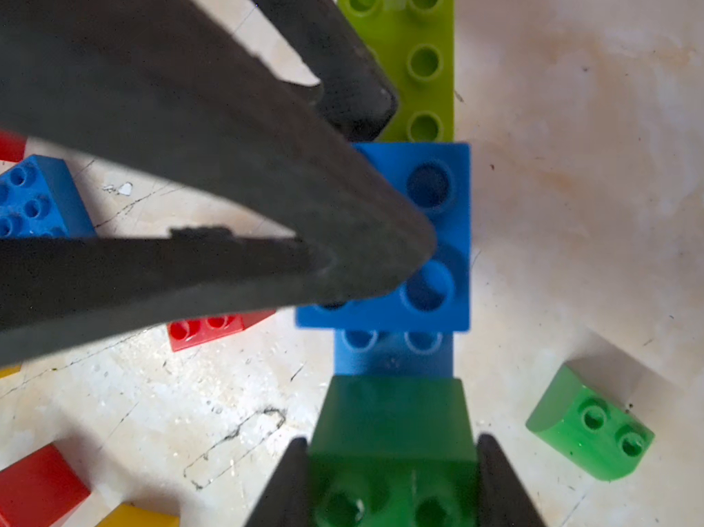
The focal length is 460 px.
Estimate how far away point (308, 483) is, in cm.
8.5
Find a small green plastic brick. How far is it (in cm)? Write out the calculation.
Pixel: (394, 463)
Edge pixels: (309, 457), (477, 460)
Size in pixels = √((477 - 309)² + (460 - 457)²) = 168 px
True size ≈ 3.1 cm
Depth = focal length × true size / size in pixels = 460 × 3.1 / 168 = 8.5 cm
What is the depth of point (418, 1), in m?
0.120
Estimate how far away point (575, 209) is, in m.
0.209
